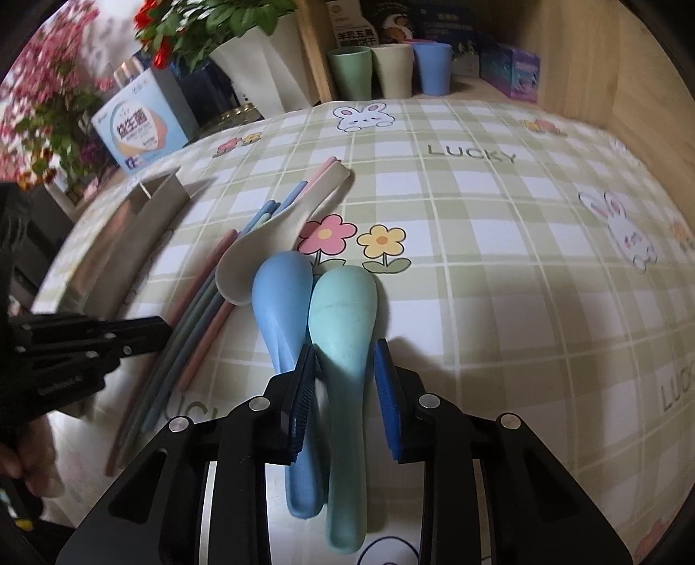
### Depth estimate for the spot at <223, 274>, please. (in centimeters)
14.1 cm

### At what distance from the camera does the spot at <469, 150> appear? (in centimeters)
21.5 cm

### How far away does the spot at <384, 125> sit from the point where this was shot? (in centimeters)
26.8 cm

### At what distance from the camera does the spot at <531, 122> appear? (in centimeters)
24.7 cm

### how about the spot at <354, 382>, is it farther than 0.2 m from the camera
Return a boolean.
false

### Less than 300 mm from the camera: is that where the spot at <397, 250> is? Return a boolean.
true

